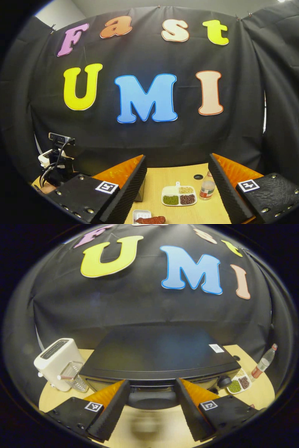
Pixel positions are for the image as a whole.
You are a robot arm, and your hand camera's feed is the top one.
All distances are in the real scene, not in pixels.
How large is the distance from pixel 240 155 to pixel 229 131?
233mm

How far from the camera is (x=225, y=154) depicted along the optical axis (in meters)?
0.66

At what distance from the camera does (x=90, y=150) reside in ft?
2.40

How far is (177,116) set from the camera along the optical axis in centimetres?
68.1

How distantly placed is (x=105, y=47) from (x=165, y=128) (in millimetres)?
694

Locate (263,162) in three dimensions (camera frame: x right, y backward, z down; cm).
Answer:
(77.3, -50.8, 44.7)

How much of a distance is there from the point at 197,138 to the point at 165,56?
0.60 metres

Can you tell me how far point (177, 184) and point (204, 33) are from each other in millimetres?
1079

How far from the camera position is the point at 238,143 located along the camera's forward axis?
633 mm

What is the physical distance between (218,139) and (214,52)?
66.6cm

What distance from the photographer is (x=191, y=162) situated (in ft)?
2.29

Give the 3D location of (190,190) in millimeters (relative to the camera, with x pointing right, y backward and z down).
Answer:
(167, -449, 432)

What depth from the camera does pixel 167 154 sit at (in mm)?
705

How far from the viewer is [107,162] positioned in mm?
732

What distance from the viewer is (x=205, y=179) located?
362 millimetres

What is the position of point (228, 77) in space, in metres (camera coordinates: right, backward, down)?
(0.496, -0.634, -0.251)

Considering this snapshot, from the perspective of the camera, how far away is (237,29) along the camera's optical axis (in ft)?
1.89

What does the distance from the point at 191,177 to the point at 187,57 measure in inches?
31.73
